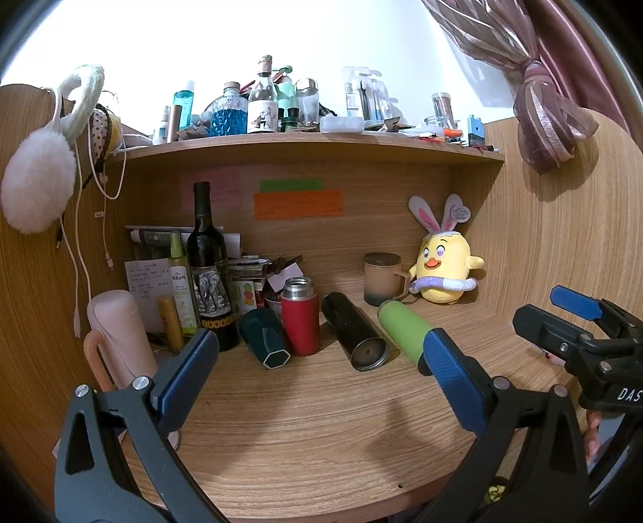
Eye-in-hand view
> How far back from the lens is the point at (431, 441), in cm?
20.6 centimetres
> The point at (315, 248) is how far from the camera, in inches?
23.5 inches
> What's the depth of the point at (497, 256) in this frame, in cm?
46.5 centimetres
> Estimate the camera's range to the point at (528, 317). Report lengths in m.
0.097 metres
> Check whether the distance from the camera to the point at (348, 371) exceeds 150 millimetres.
yes
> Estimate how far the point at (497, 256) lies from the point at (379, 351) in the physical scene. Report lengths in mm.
367 millimetres
